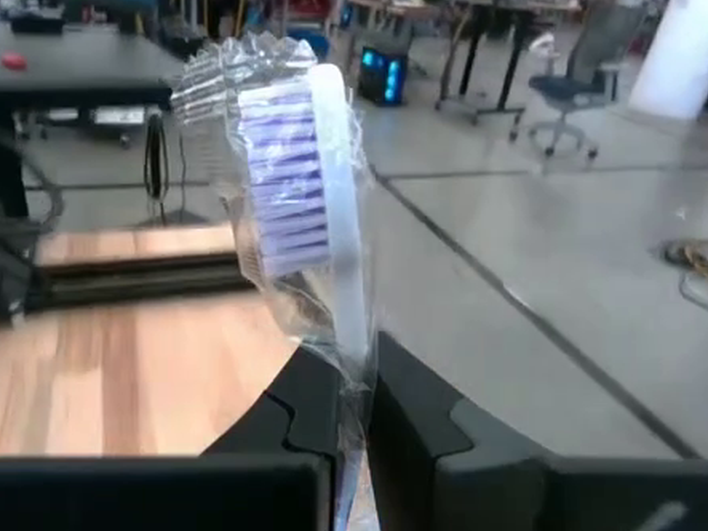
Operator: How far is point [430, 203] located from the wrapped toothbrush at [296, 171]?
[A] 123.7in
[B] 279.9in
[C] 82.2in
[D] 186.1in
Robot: A
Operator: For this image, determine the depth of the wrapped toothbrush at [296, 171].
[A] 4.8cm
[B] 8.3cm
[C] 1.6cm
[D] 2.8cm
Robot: B
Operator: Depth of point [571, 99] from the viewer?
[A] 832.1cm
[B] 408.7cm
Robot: B
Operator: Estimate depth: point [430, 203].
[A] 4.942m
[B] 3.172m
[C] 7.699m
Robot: B
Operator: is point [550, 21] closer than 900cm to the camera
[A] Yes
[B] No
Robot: A
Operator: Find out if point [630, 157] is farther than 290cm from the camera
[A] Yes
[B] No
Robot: A
